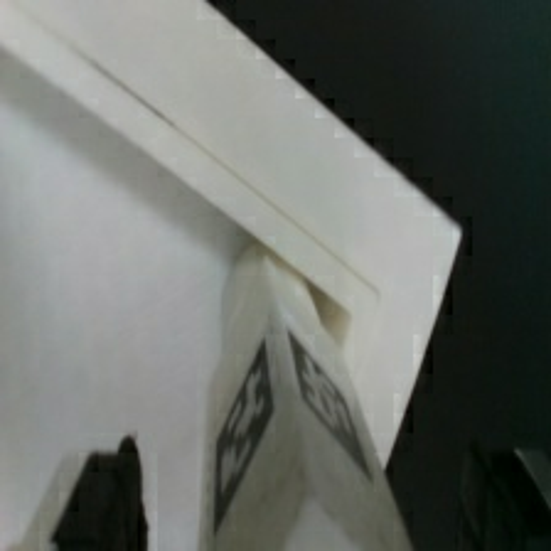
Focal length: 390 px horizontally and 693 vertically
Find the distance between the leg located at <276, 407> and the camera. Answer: approx. 0.075 m
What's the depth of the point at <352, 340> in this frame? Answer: approx. 0.129 m
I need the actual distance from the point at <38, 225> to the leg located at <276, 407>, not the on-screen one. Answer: approx. 0.104 m
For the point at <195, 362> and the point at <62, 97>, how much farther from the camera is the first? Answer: approx. 0.022 m
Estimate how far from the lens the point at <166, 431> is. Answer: approx. 0.154 m
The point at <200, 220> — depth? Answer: approx. 0.142 m
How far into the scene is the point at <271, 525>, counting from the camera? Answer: approx. 0.063 m
